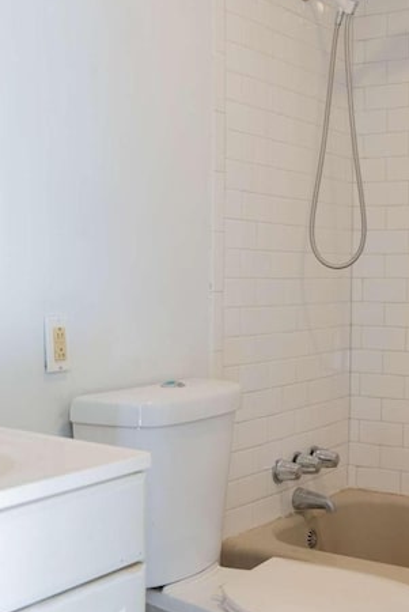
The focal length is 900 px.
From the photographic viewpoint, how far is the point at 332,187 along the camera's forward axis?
306cm

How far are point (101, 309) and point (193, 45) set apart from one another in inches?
31.0

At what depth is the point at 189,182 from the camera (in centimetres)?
239

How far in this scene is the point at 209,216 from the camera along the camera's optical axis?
2462 millimetres

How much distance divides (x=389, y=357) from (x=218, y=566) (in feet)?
4.09

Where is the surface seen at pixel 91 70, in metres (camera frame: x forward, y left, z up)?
(2.07, 0.26, 0.54)

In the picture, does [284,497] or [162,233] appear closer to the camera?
[162,233]

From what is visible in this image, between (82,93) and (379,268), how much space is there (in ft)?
4.76

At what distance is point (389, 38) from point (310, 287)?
914mm

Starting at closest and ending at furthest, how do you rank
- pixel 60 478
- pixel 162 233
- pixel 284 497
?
pixel 60 478 < pixel 162 233 < pixel 284 497

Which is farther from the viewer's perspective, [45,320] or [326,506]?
[326,506]

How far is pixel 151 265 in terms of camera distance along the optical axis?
2.26 m

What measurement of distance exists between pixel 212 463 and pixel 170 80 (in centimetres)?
98

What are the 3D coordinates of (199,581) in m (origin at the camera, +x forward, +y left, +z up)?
(2.04, 0.01, -0.62)

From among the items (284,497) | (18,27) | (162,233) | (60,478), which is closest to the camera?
(60,478)

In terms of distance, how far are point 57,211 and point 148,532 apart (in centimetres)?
72

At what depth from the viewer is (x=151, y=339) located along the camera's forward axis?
225 cm

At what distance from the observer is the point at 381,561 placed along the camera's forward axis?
298cm

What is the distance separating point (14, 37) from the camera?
186cm

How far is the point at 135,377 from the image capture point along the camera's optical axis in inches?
86.9

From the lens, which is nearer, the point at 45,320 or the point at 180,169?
the point at 45,320

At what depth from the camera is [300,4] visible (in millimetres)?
2857

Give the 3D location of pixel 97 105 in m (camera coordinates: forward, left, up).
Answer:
(2.09, 0.25, 0.46)
